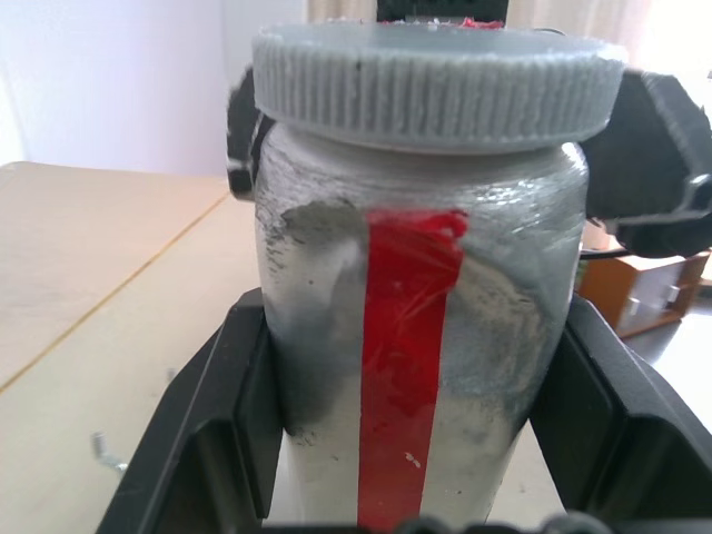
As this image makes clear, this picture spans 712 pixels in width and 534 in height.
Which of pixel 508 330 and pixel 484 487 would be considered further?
pixel 484 487

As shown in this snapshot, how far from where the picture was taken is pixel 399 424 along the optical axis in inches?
2.74

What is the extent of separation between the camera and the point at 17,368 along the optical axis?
0.261m

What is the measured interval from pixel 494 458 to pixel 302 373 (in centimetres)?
3.9

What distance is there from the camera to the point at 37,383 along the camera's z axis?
253mm

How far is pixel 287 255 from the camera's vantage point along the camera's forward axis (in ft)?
0.205

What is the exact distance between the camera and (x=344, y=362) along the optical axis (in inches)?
2.55

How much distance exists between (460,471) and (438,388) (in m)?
0.023

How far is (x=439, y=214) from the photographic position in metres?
0.055

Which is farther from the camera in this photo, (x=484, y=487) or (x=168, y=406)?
(x=484, y=487)

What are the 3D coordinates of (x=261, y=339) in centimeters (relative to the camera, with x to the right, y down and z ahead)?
(-1.5, 1.1, 7.1)

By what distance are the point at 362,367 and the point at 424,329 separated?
1.1 cm

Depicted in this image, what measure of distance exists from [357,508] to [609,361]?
5.3 cm

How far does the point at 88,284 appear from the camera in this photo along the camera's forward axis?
344 mm

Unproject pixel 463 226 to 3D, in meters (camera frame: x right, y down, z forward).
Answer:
(0.013, -0.005, 0.056)

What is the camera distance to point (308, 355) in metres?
0.067

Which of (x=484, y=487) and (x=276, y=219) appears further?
(x=484, y=487)

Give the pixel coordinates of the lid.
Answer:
(436,80)
